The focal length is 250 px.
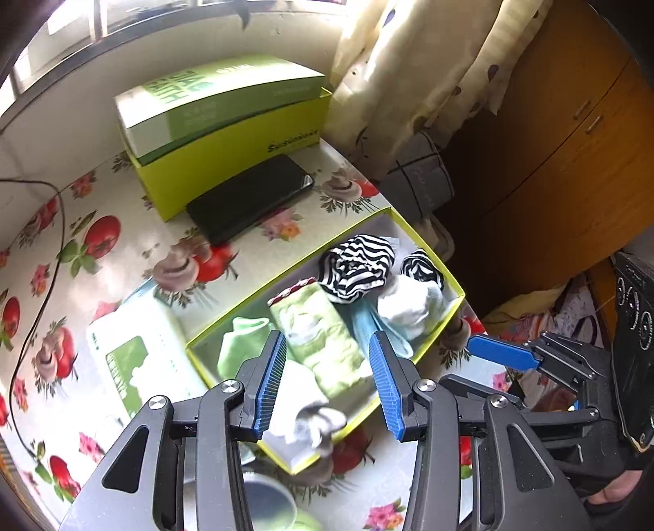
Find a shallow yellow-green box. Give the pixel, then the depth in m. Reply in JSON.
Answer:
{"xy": [440, 327], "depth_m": 0.262}

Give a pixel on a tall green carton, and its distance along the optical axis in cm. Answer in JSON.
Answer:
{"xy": [228, 119], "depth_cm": 21.7}

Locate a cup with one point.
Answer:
(266, 503)

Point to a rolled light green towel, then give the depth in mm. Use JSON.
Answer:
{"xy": [319, 339], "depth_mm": 221}

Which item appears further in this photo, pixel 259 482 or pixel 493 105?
pixel 493 105

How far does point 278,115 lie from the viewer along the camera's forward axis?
0.863ft

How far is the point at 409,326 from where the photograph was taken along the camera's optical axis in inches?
9.19

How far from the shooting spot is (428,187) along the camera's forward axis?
24.90 inches

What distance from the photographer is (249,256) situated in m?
0.276

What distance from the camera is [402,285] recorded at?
0.247 meters

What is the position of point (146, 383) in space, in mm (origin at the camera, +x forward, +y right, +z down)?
(144, -138, 84)

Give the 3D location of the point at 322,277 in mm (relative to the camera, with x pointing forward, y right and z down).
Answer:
(268, -3, 3)

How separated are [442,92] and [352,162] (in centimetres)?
23.1

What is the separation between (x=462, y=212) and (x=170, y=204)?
0.983m

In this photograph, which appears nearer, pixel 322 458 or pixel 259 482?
pixel 259 482

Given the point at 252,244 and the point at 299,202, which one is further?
the point at 299,202

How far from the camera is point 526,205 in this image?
2.131ft

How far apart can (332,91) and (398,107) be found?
118 millimetres

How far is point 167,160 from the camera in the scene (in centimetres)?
20.0

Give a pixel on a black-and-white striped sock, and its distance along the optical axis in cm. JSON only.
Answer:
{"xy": [358, 270], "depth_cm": 23.3}

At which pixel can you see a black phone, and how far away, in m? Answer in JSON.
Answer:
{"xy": [249, 200], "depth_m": 0.293}

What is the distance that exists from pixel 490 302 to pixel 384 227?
938 mm

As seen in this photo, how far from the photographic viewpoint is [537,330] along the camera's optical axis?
0.688 metres
